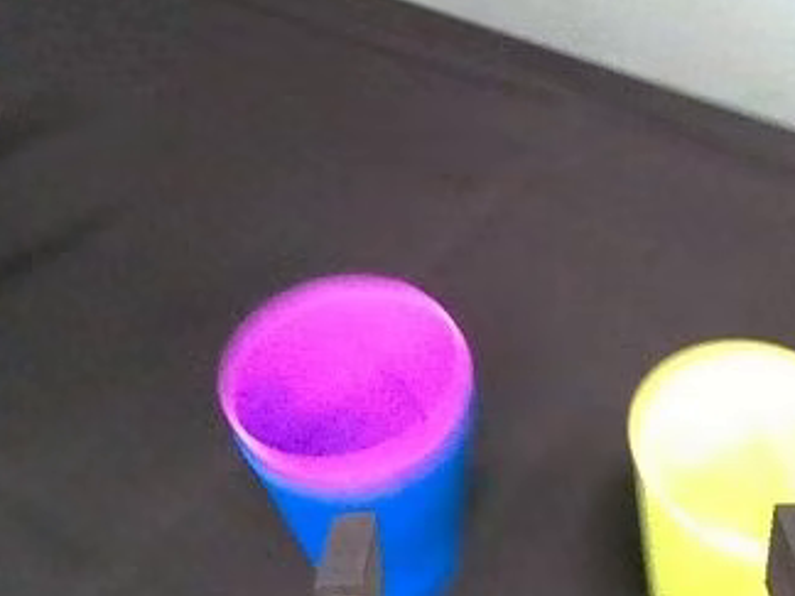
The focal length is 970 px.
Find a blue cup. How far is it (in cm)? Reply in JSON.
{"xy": [347, 378], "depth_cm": 29.3}
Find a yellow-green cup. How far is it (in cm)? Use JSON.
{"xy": [744, 427], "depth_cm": 27.6}
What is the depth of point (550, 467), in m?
0.339
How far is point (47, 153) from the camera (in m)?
0.488
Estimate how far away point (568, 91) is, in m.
0.511
